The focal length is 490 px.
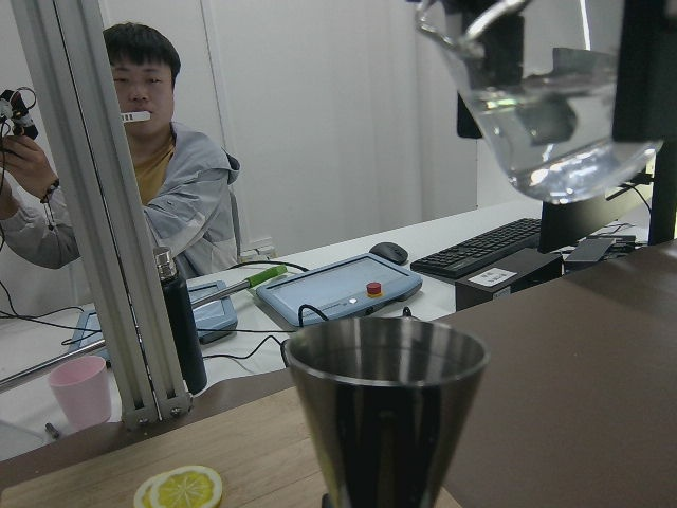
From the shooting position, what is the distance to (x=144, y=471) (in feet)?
1.435

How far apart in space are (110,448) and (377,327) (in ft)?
1.196

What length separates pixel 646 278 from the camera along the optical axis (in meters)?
0.742

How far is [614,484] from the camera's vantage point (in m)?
0.397

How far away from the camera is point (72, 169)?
430 mm

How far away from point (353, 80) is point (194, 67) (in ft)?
2.707

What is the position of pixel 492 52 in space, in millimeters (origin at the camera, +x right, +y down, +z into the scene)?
(39, -51, 124)

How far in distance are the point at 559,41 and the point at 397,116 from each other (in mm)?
2482

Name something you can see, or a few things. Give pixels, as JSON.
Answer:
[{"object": "beaker", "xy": [551, 105]}]

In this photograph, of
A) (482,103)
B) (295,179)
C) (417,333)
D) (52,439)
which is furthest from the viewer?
(295,179)

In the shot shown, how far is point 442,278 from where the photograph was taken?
3.503 ft

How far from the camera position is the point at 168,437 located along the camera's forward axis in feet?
1.567

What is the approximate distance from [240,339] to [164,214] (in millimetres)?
426

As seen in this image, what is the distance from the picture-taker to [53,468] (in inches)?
18.52

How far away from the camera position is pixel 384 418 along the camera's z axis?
6.37 inches

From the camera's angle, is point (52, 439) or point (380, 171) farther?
point (380, 171)

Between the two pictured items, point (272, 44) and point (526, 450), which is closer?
point (526, 450)

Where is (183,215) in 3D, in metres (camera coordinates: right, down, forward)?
(-0.374, -0.100, 1.182)
